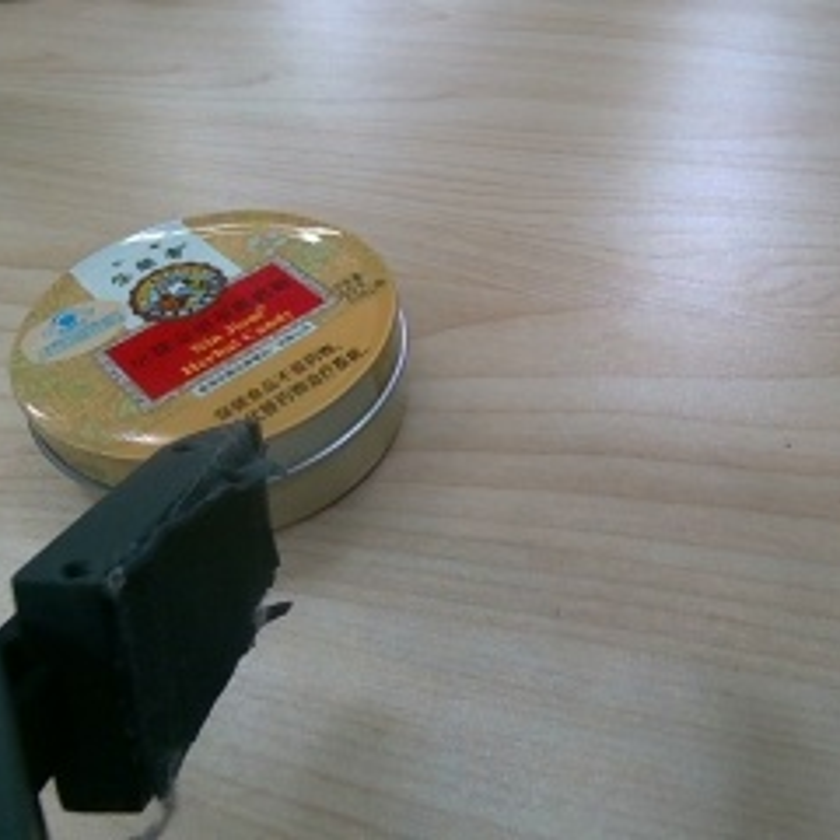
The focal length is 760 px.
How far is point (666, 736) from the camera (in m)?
0.114
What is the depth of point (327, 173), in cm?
21.8
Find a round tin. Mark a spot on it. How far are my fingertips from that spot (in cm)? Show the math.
Where the fingertips would meet: pixel (566, 463), depth ~ 11.2 cm
Round tin: pixel (225, 320), depth ~ 14.1 cm
Ahead = object depth - fingertip depth = 14.1 - 11.2 = 2.9 cm
Right of the fingertips ~ -6.1 cm
Down from the fingertips ~ -2.5 cm
Straight-line distance = sqrt(ahead**2 + right**2 + down**2) = sqrt(2.9**2 + (-6.1)**2 + (-2.5)**2) = 7.2 cm
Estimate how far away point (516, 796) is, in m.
0.108
